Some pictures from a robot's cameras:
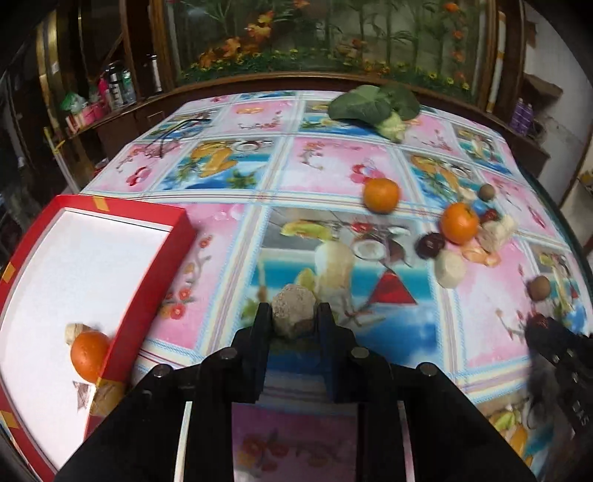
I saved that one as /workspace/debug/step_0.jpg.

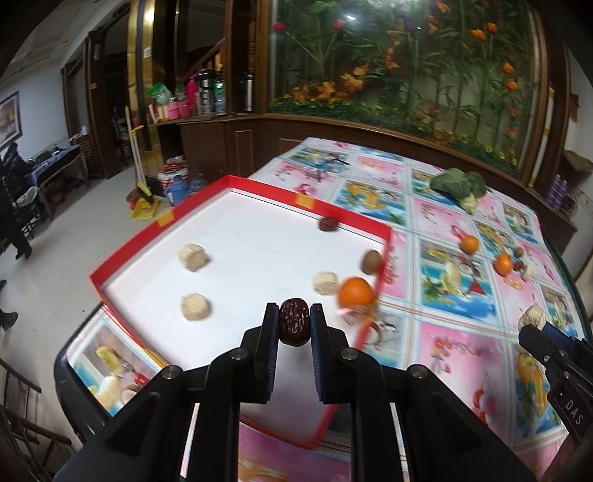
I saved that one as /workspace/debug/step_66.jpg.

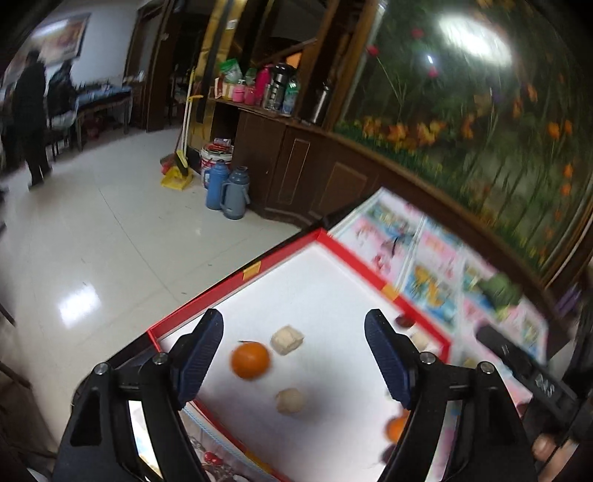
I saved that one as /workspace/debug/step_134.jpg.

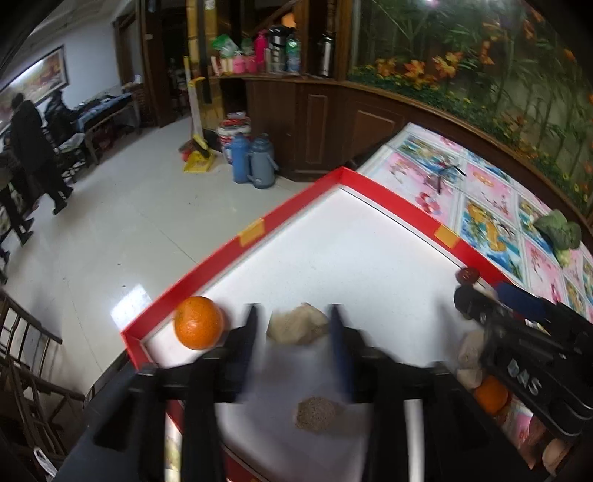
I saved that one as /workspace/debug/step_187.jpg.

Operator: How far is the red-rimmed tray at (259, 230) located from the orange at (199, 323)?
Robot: That's roughly 90 millimeters.
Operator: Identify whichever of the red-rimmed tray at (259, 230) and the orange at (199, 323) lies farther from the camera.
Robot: The red-rimmed tray is further.
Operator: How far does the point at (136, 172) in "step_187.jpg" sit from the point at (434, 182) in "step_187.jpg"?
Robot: I get 2423 millimeters.
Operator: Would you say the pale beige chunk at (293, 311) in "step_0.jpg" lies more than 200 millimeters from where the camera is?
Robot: no
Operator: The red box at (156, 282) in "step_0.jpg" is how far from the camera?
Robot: Maybe 126 millimeters.
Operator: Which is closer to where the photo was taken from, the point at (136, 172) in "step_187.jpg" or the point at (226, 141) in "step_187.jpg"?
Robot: the point at (226, 141) in "step_187.jpg"
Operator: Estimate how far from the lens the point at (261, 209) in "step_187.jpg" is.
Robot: It's roughly 1424 millimeters from the lens.
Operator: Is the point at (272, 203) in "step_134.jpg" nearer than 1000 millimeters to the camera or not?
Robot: no
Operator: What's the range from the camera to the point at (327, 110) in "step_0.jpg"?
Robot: The point at (327, 110) in "step_0.jpg" sits about 304 millimeters away.
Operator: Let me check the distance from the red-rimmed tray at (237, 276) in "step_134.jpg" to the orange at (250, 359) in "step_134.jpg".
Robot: I get 85 millimeters.
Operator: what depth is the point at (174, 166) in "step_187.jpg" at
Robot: 1813 millimeters, roughly.
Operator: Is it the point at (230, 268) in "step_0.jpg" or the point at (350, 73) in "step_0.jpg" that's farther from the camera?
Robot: The point at (350, 73) in "step_0.jpg" lies farther out.
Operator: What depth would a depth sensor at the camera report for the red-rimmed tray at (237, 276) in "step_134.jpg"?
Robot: Somewhere near 222 millimeters.
